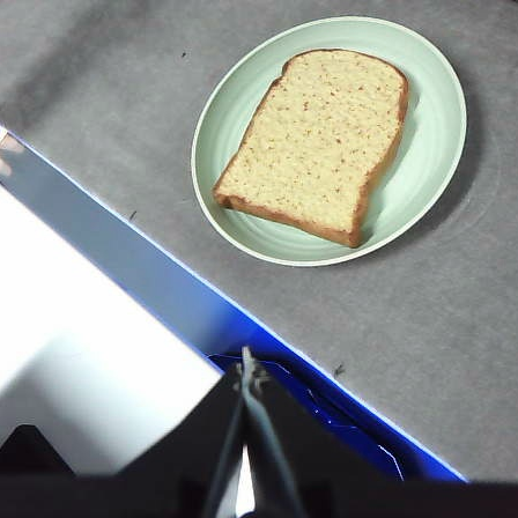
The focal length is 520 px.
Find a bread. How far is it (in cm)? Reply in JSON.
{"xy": [322, 138], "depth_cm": 37.5}
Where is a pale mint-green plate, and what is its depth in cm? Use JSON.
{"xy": [416, 179], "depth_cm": 36.5}
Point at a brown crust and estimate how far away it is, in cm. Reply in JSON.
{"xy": [229, 201], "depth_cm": 38.4}
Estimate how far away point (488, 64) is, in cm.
37.2
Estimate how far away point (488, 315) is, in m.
0.327
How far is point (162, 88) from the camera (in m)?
0.472
